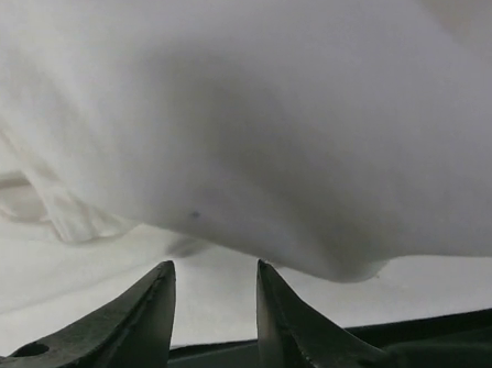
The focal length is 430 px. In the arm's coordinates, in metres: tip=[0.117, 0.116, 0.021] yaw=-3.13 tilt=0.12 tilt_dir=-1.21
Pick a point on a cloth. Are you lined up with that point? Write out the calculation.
Cloth: at (323, 118)
Where the gripper would land: (217, 247)
Error right in the image: about 0.033 m
Error up in the image: about 0.050 m
Image right, in the arm's axes = (cos(yaw), sin(yaw)) = (cos(-3.13), sin(-3.13)) = (-1.000, -0.012)
Image up, in the arm's axes = (-sin(yaw), cos(yaw)) = (0.012, -1.000)
Move = error right * image right + error up * image up = 0.033 * (-1.000, -0.012) + 0.050 * (0.012, -1.000) = (-0.032, -0.050) m
New position = tip + move = (0.117, 0.116) + (-0.032, -0.050) = (0.085, 0.066) m
Length of the move = sqrt((-0.032)^2 + (-0.050)^2) = 0.059 m
Lined up (within 0.02 m)? 0.059 >= 0.02, so no
